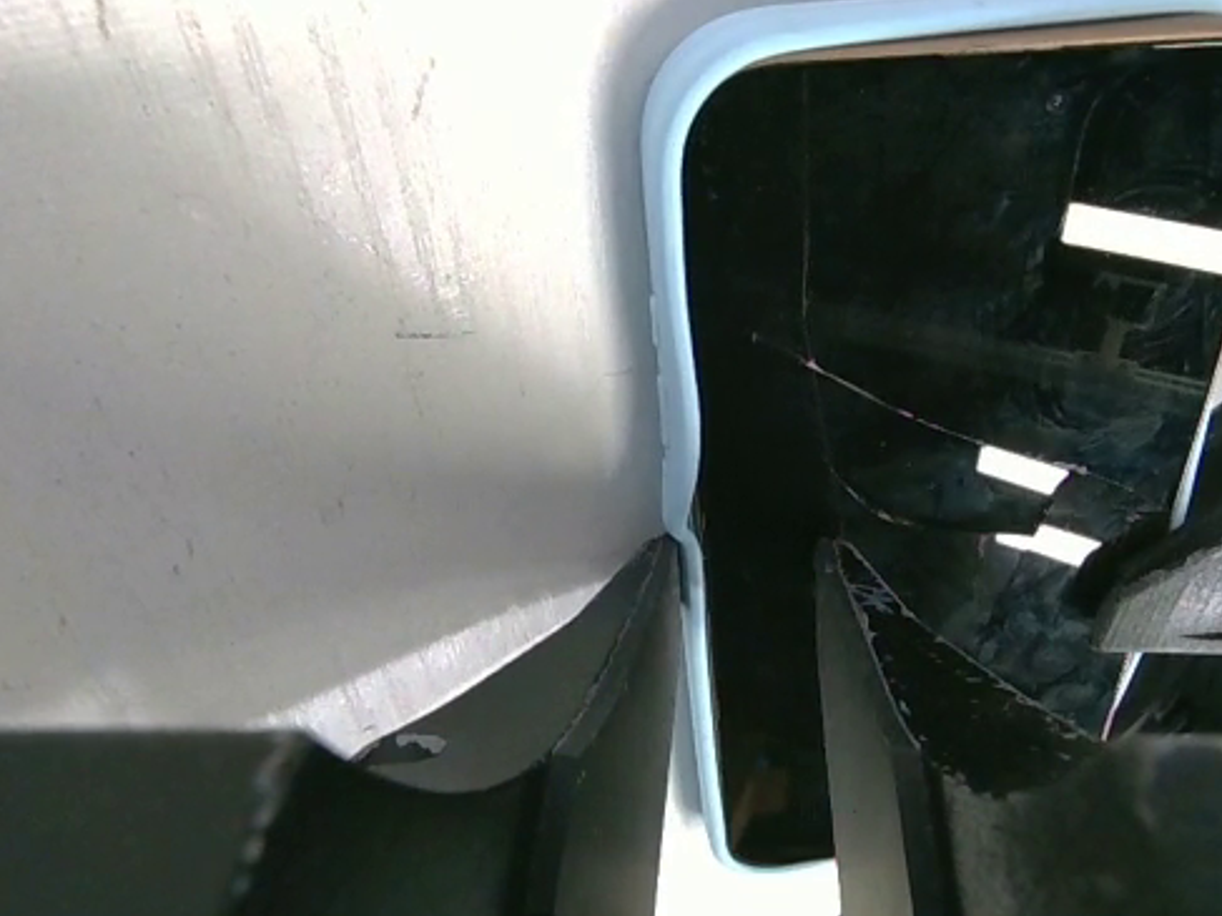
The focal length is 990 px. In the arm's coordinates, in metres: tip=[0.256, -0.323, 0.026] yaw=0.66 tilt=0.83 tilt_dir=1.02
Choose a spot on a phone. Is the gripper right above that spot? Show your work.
Phone: at (962, 244)
Where the gripper would land: (748, 560)
Offset right in the image ≈ 0.025 m
Offset up in the image ≈ 0.048 m
Image right, in the arm's axes = (cos(yaw), sin(yaw)) = (cos(0.66), sin(0.66)) = (0.790, 0.613)
Image up, in the arm's axes = (-sin(yaw), cos(yaw)) = (-0.613, 0.790)
Move = offset right × image right + offset up × image up = 0.025 × (0.790, 0.613) + 0.048 × (-0.613, 0.790) = (-0.010, 0.053) m
Goal = tip + move = (0.256, -0.323) + (-0.010, 0.053) = (0.246, -0.270) m
Distance to move = √((-0.010)² + 0.053²) = 0.054 m
Lined up (within 0.02 m)? 0.054 ≥ 0.02, so no
